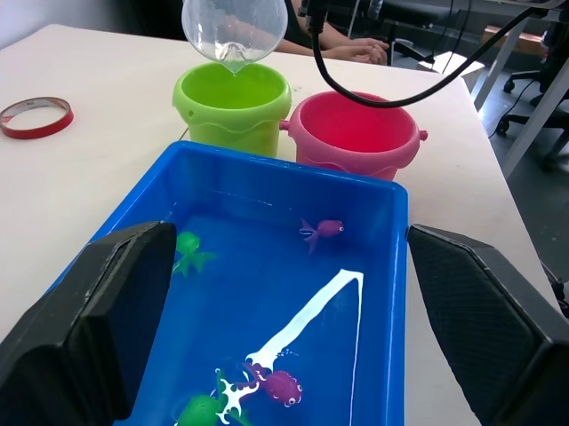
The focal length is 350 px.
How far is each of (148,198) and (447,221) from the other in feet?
1.001

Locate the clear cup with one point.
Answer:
(235, 31)

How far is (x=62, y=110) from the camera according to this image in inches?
19.28

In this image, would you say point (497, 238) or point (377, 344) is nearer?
point (377, 344)

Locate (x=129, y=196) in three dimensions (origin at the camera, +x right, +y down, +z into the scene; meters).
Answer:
(-0.114, -0.012, 0.258)

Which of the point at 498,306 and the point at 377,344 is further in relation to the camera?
the point at 377,344

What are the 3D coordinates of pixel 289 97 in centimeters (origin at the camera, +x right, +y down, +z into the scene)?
(0.6, -11.4, 34.4)

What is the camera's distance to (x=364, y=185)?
0.287 meters

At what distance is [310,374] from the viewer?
23.4 centimetres

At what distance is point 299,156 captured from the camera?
33.7 centimetres

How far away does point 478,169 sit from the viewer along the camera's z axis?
1.500 ft

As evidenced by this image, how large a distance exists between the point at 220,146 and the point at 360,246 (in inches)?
6.07

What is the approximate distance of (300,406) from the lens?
8.61 inches

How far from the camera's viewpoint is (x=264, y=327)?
10.29 inches

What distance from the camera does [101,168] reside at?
410 millimetres

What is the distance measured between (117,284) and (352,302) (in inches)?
9.34

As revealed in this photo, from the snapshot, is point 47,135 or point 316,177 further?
point 47,135

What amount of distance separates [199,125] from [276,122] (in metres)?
0.073
